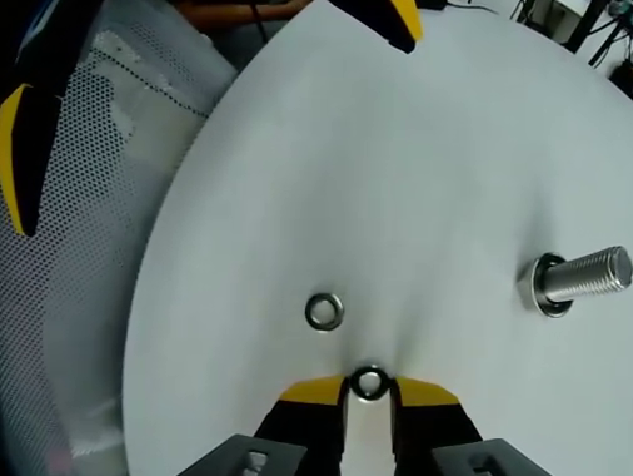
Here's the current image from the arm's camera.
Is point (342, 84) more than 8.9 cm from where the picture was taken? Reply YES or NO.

YES

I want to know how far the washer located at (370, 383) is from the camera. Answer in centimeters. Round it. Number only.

11

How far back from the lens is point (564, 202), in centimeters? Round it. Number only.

12

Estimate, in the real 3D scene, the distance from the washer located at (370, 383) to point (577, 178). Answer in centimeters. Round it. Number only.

21

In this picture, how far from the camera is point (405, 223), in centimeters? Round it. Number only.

13

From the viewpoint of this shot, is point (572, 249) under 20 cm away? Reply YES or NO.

YES

